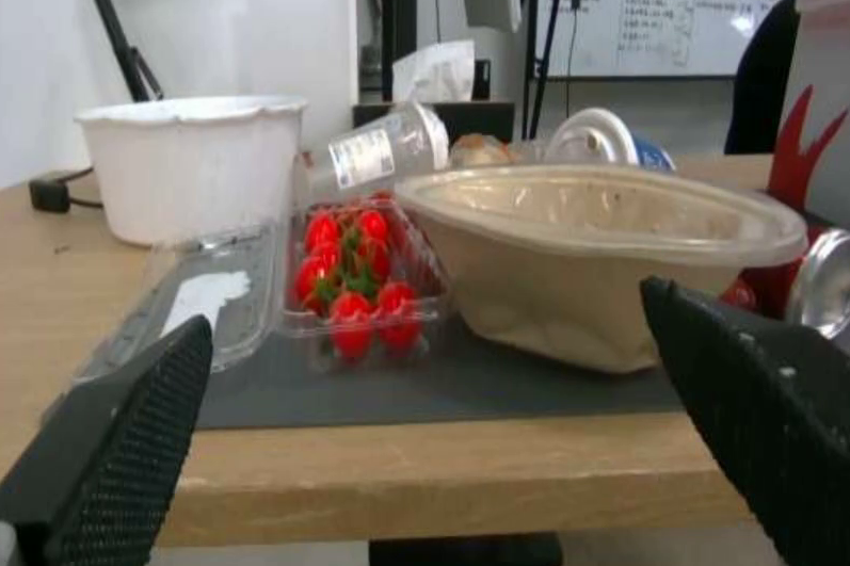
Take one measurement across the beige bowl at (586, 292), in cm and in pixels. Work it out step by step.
True size ≈ 11.7 cm
Opposite edges: (574, 363), (610, 165)
Apparent size = √((610 - 574)² + (363 - 165)²) = 201 px
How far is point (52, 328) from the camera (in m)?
0.33
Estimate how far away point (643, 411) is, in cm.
23.9
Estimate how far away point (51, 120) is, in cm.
78.9
